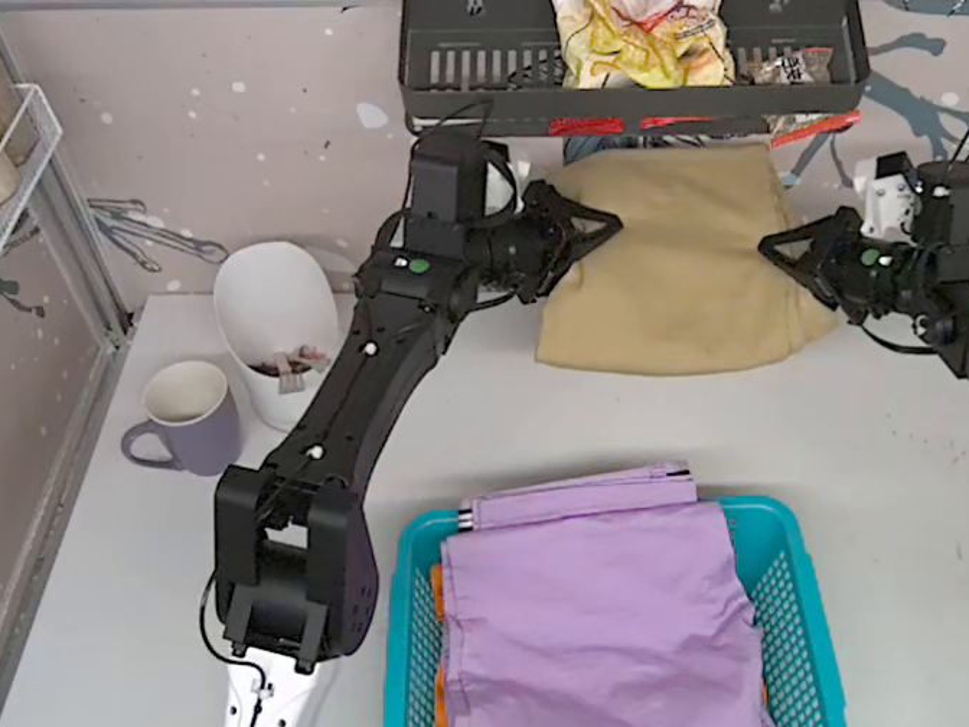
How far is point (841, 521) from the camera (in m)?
1.053
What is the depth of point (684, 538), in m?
0.889
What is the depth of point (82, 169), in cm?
113.5
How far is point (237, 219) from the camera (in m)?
1.179
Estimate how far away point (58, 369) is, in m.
1.182
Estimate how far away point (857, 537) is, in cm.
103.8
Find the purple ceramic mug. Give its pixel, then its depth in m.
(189, 404), 1.068 m
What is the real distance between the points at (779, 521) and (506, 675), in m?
0.273
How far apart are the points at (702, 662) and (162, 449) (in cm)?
57.1
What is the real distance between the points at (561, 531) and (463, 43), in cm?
45.0
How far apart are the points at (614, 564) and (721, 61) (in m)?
0.438
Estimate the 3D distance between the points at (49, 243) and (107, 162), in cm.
11.4
